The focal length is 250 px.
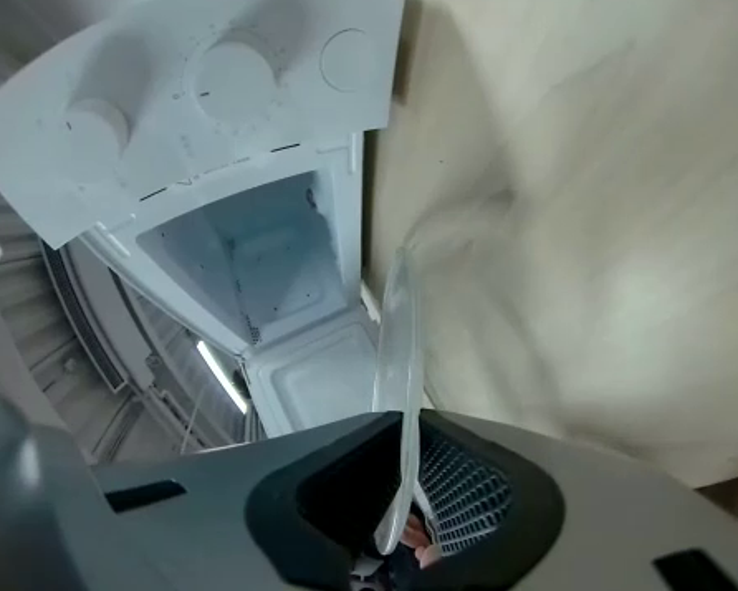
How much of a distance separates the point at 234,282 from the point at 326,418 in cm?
30.1

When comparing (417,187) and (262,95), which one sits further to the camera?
(417,187)

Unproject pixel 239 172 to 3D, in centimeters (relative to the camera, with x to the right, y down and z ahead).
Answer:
(-10.1, -9.1, 17.4)

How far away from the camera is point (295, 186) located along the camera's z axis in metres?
0.41

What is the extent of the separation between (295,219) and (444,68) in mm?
439

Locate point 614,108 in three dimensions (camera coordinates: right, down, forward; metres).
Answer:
(0.083, -0.067, 0.048)

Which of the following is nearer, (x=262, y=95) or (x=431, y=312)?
(x=262, y=95)

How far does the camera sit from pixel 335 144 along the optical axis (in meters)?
0.19

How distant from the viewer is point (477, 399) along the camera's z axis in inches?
9.14

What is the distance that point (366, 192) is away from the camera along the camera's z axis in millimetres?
284

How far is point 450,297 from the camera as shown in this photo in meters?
0.21

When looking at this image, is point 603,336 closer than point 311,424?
Yes

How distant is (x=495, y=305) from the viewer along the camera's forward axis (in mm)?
156

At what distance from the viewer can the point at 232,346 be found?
37.6cm

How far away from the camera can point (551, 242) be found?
9.9 centimetres

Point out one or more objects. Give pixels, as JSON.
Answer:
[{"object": "clear glass turntable plate", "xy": [397, 351]}]

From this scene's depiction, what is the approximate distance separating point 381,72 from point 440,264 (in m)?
0.14

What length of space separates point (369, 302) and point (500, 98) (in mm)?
389
